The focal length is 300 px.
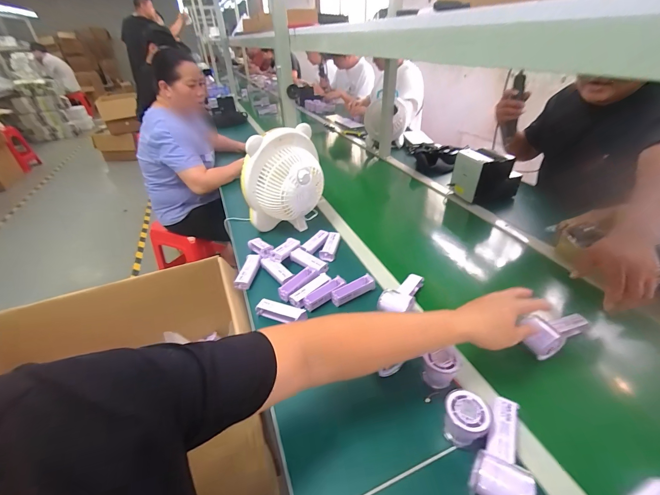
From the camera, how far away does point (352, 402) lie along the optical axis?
49.8 cm

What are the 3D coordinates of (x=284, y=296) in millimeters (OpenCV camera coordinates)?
(-101, 107, 653)

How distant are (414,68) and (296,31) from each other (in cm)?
119.3

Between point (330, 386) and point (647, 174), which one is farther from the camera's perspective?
point (647, 174)

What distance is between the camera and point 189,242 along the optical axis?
145.5cm

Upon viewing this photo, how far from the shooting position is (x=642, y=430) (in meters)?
0.450

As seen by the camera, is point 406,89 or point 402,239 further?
point 406,89

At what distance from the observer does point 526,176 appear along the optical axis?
1.247 metres

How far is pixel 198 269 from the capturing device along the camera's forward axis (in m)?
0.765

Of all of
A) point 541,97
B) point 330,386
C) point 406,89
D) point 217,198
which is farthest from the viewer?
point 406,89

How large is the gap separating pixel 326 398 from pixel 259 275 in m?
0.350

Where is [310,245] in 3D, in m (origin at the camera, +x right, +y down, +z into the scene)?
(-0.054, -0.006, 0.806)

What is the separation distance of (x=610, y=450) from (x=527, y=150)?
1.078 meters

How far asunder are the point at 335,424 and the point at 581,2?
1.939ft

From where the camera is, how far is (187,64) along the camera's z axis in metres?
1.144

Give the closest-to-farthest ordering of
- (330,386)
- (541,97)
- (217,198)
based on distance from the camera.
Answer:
(330,386)
(541,97)
(217,198)

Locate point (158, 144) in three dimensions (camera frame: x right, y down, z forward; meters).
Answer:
(-0.677, -0.408, 1.165)

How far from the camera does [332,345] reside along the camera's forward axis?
38.6 cm

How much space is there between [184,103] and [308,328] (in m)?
1.272

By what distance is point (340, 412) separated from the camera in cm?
49.0

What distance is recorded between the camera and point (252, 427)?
476mm

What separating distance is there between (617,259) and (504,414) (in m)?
0.358

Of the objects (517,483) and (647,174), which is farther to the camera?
(647,174)
